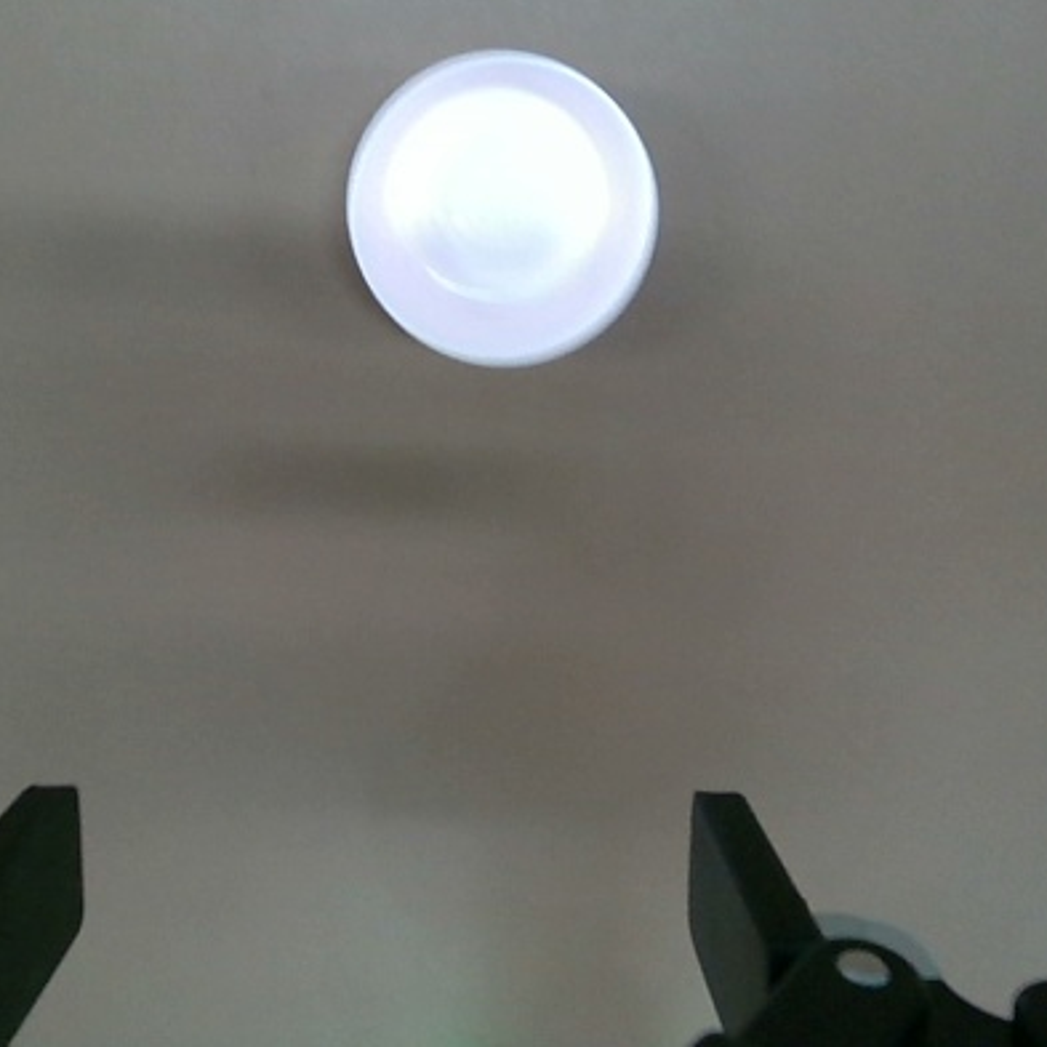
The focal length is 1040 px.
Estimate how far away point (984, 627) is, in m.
0.51
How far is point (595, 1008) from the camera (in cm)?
59.0
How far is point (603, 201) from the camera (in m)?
0.44
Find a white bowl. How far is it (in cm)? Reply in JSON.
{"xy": [504, 179], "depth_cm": 43.9}
